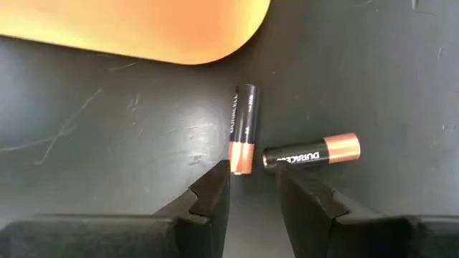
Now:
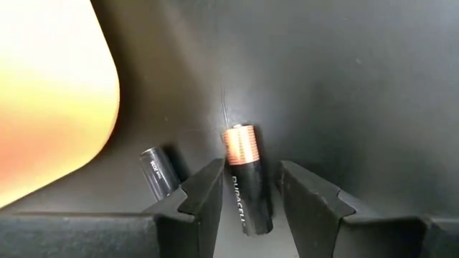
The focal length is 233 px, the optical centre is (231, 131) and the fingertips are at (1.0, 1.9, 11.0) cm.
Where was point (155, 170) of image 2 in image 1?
[249, 103]
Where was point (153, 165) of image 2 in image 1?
[250, 99]
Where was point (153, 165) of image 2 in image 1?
[250, 98]
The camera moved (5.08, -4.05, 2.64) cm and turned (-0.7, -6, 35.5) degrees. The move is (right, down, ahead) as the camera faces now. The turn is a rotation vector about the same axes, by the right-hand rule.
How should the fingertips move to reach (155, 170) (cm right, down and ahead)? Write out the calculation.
In image 1: (249, 103)
Lens distortion: small
Without the rotation = (249, 103) rotated by (0.7, 6, -35.5) degrees = (252, 87)
Disparity in x = 252 − 155 = 97 px
Pixels from centre = 252 − 231 = 21 px
Depth = (focal length × move right − pixels from centre × move ahead) ÷ disparity = (233 × 5.08 − 21 × 2.64) ÷ 97 = (1183.64 − 55.44) ÷ 97 = 1128.2 ÷ 97 = 11.6 cm
Right of the camera = (x − centre x) × depth ÷ focal length = (155 − 231) × 11.6 ÷ 233 = -3.8 cm
Down from the camera = (y − centre y) × depth ÷ focal length = (170 − 131) × 11.6 ÷ 233 = 1.9 cm
From the fingertips = (right, down, depth) − fingertips = (-3.8, 1.9, 11.6) − (1.0, 1.9, 11.0) = (-4.8, 0.0, 0.6) cm
Between the fingers? maybe
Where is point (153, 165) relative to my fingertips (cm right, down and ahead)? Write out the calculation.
In image 1: (250, 99)
Lens distortion: small
Without the rotation = (250, 99) rotated by (0.7, 6, -35.5) degrees = (250, 83)
Disparity in x = 250 − 153 = 97 px
Pixels from centre = 250 − 231 = 19 px
Depth = (focal length × move right − pixels from centre × move ahead) ÷ disparity = (233 × 5.08 − 19 × 2.64) ÷ 97 = (1183.64 − 50.16) ÷ 97 = 1133.48 ÷ 97 = 11.7 cm
Right of the camera = (x − centre x) × depth ÷ focal length = (153 − 231) × 11.7 ÷ 233 = -3.9 cm
Down from the camera = (y − centre y) × depth ÷ focal length = (165 − 131) × 11.7 ÷ 233 = 1.7 cm
From the fingertips = (right, down, depth) − fingertips = (-3.9, 1.7, 11.7) − (1.0, 1.9, 11.0) = (-4.9, -0.2, 0.7) cm
Between the fingers? maybe
